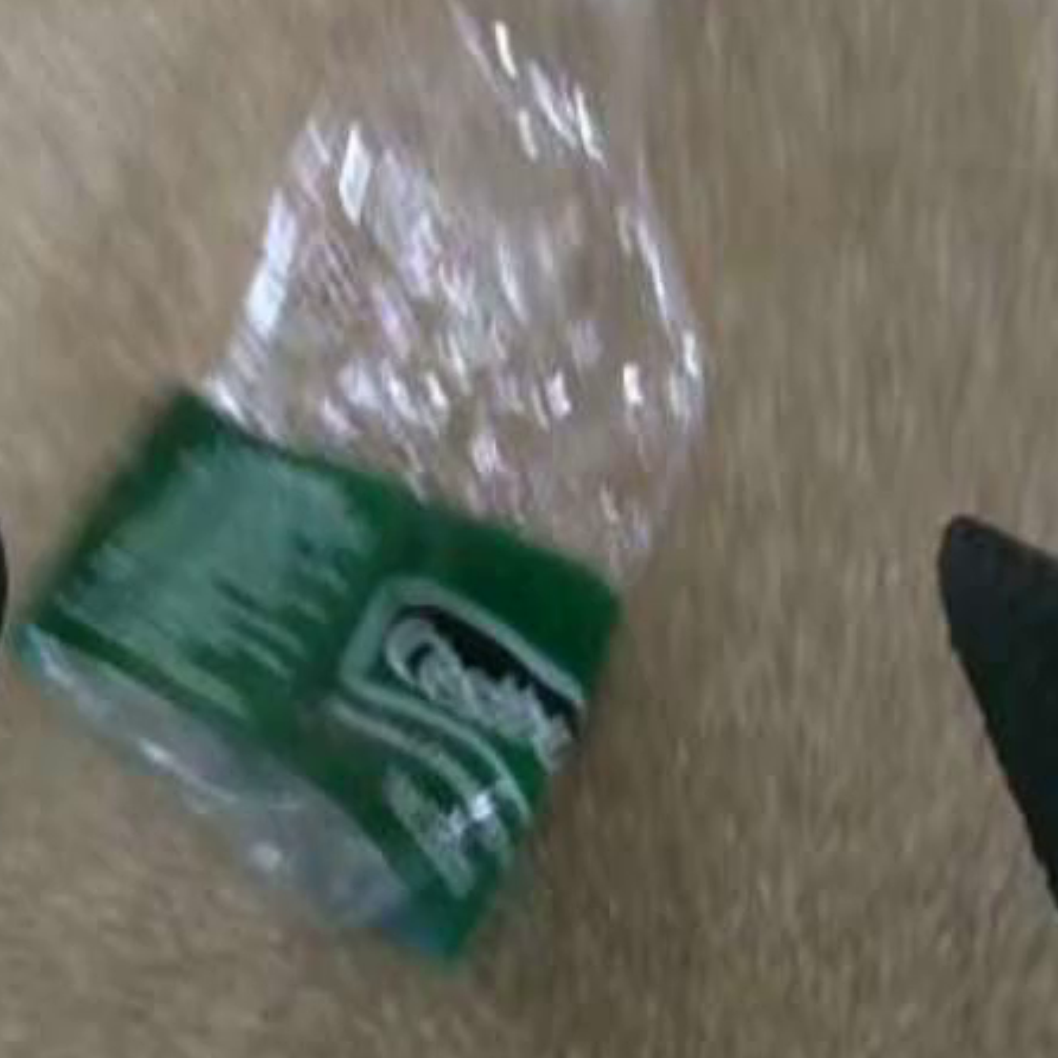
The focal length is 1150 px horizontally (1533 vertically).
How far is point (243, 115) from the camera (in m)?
0.227
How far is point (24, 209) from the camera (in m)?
0.227
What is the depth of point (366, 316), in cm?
19.5
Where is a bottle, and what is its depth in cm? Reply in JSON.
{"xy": [338, 598], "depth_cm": 17.3}
